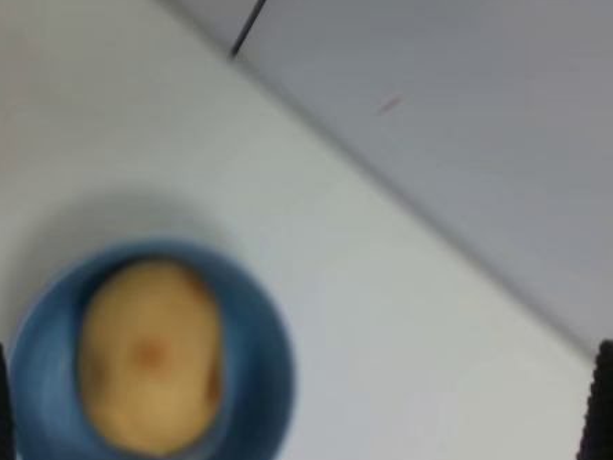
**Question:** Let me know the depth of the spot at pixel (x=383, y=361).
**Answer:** Around 38.9 centimetres.

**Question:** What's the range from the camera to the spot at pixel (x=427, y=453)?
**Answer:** Around 38.5 centimetres.

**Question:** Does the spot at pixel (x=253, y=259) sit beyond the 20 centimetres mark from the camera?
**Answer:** Yes.

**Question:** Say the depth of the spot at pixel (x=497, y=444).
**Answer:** Around 39.7 centimetres.

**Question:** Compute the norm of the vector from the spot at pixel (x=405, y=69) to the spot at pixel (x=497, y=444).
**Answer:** Around 18.0 centimetres.

